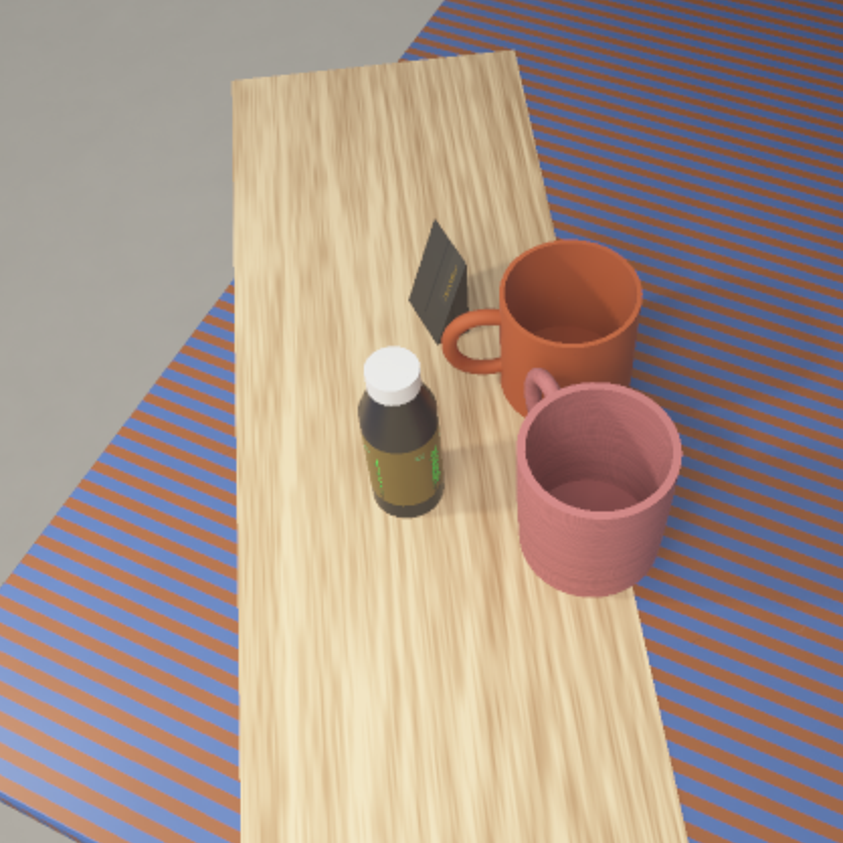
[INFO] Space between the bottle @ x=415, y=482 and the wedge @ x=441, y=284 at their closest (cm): 9.0 cm
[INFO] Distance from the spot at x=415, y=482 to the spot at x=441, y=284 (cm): 15.4 cm
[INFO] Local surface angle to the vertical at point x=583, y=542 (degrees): 1 deg
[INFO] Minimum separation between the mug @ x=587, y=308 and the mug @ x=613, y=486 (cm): 0.5 cm
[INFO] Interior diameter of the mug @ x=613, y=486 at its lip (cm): 7.8 cm
